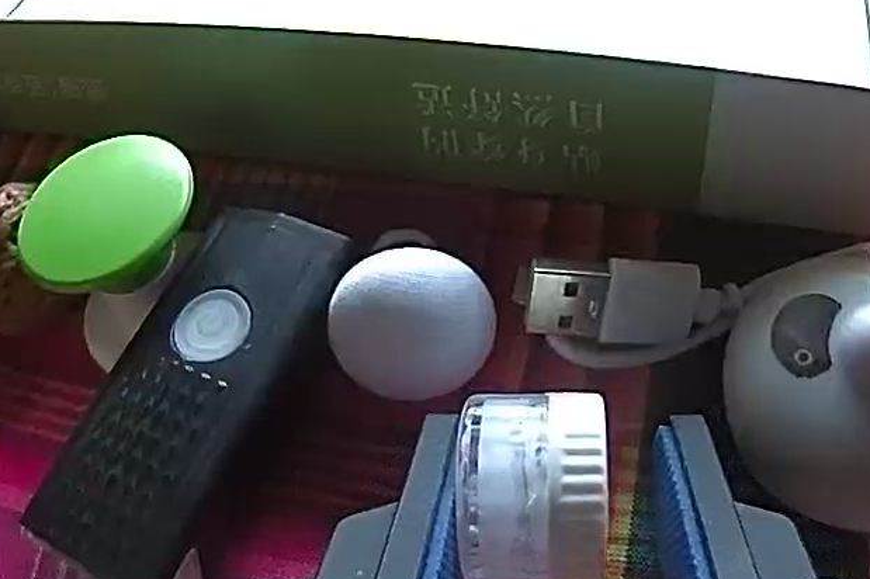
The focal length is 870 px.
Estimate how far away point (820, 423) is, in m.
0.115
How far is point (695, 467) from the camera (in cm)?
10.2
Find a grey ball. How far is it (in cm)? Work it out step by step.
Pixel: (412, 322)
Opposite edges: (353, 381), (468, 265)
Size in the image = sqrt((468 - 353)^2 + (381 - 265)^2) = 163 px
Real size ≈ 2.5 cm
Depth = focal length * real size / size in the image = 870 * 2.5 / 163 = 13.3 cm
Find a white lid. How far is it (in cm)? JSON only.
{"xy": [534, 489], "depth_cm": 10.0}
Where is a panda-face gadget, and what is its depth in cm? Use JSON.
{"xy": [869, 391], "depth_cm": 11.3}
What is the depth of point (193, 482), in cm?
10.6
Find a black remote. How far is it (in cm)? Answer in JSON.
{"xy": [196, 380], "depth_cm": 11.5}
